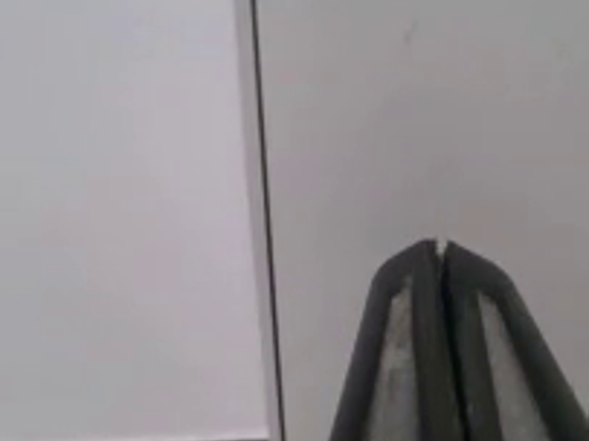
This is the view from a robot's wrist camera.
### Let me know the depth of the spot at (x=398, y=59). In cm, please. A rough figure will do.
62 cm

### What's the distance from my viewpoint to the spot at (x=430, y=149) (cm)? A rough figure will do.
66 cm

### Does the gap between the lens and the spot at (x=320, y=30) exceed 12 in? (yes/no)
yes

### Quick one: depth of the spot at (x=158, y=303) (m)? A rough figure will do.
1.16 m

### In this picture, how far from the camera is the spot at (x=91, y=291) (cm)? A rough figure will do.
115 cm

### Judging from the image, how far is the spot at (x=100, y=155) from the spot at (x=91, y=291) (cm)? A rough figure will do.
19 cm

